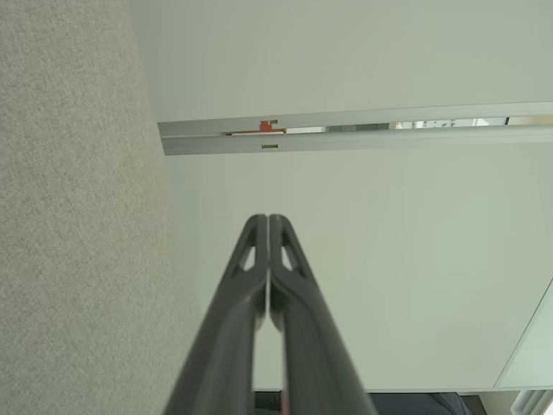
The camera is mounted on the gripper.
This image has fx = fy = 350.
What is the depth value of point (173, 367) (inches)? 15.8 inches
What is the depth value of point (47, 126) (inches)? 8.0 inches
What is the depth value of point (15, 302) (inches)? 6.9 inches
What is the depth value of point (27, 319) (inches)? 7.3 inches
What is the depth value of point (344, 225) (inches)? 34.1 inches
